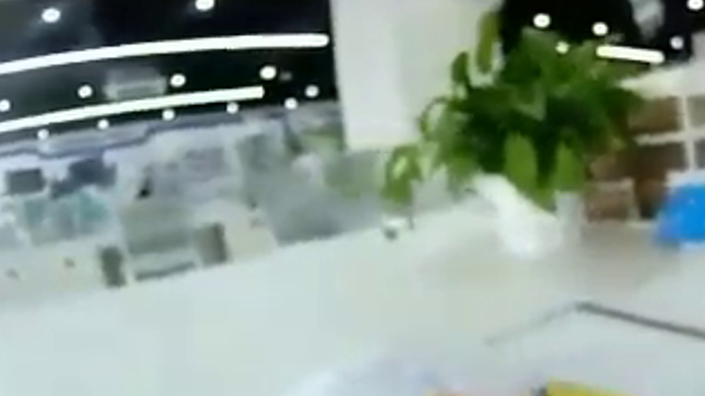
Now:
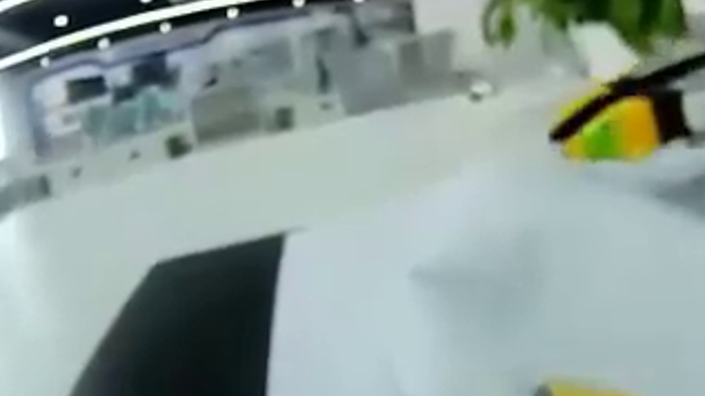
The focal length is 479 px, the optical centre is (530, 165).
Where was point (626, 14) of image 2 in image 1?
[521, 169]
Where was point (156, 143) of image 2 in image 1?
[91, 252]
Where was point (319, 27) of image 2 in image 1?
[252, 134]
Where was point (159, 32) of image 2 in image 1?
[96, 128]
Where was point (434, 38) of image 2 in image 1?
[360, 157]
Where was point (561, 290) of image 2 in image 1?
out of view
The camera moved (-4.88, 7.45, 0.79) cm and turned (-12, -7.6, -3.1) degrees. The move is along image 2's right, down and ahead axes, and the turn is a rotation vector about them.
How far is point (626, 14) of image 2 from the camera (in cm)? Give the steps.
Same point in image 1: (521, 169)
Lens distortion: too large to triangulate
Depth by eye ≈ 58.2 cm
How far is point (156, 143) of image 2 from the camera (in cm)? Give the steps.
Same point in image 1: (91, 252)
Lens distortion: too large to triangulate
Depth by eye ≈ 203.9 cm
